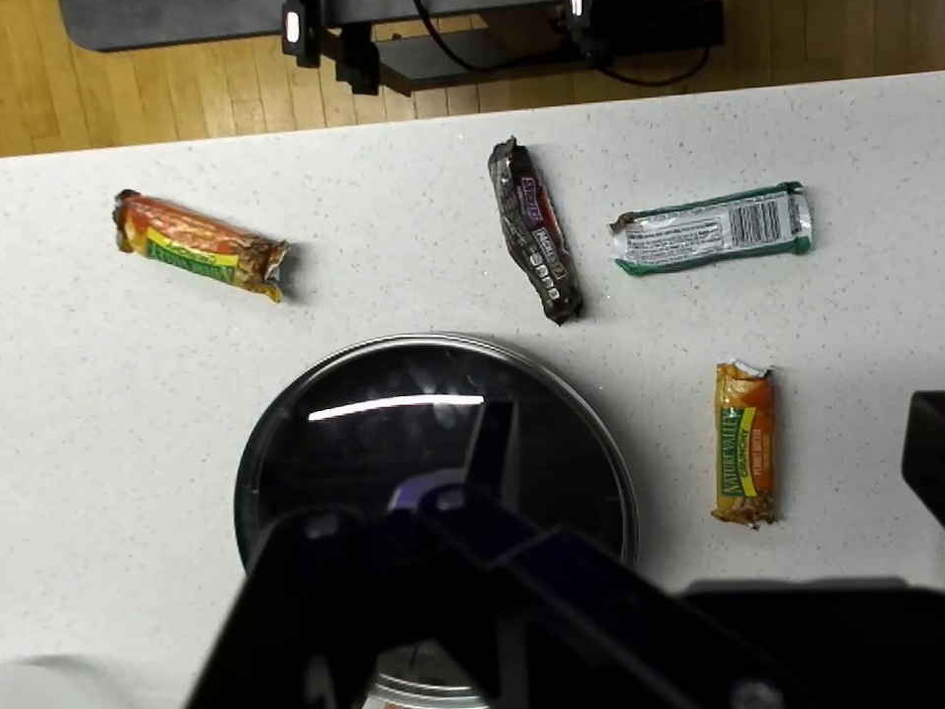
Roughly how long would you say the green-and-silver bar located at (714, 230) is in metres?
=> About 0.132 meters
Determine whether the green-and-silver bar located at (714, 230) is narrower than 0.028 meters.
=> No
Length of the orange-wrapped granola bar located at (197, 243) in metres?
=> About 0.122 meters
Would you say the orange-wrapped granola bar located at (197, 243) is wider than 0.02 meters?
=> Yes
